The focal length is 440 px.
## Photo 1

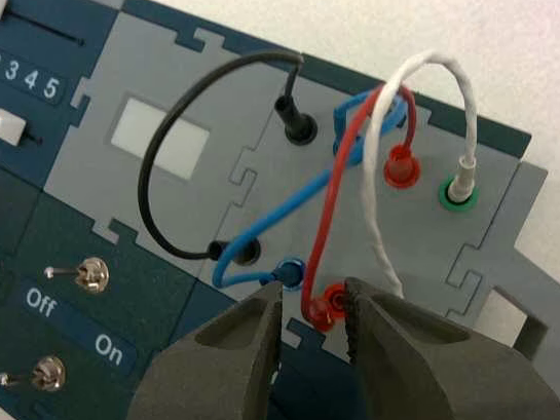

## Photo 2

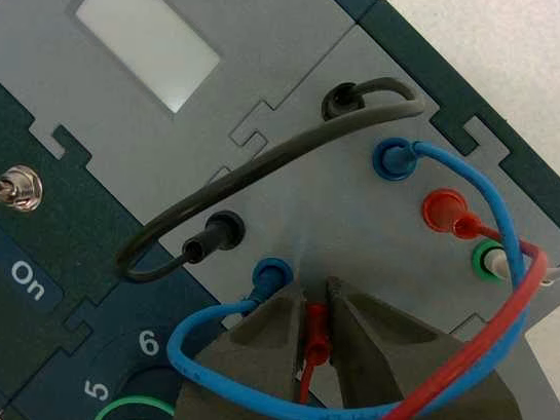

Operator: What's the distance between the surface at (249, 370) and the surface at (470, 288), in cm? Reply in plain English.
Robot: It comes to 10.1 centimeters.
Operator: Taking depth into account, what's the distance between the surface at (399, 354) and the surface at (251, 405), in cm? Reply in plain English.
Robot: Roughly 3.1 centimeters in a straight line.
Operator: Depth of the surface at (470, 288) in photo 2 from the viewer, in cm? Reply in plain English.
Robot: Looks like 14.9 centimeters.
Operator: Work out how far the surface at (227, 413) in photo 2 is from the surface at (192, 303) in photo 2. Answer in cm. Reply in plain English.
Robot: It's about 11.1 centimeters.
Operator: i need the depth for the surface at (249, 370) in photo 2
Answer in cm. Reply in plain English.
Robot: 7.7 centimeters.
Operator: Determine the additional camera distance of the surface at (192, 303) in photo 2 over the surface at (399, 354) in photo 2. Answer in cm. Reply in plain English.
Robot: The gap is 9.5 centimeters.
